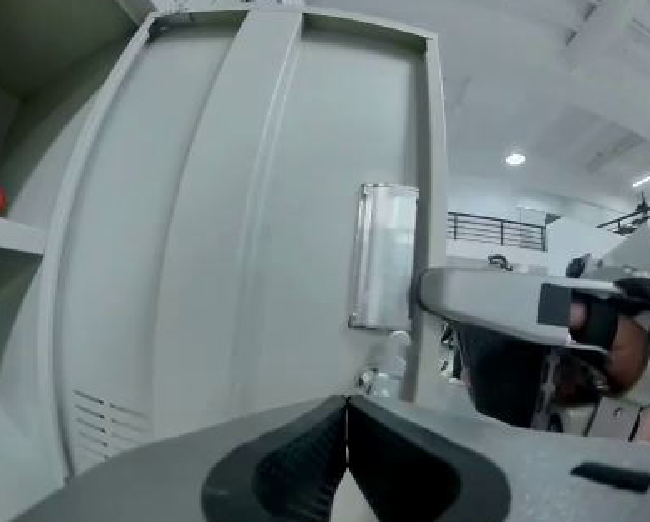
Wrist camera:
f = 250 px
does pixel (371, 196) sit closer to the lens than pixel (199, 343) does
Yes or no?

no

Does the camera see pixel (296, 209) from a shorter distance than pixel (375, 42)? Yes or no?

yes

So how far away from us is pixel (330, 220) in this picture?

Seen from the camera, pixel (330, 220) lies at a depth of 15.5 centimeters.

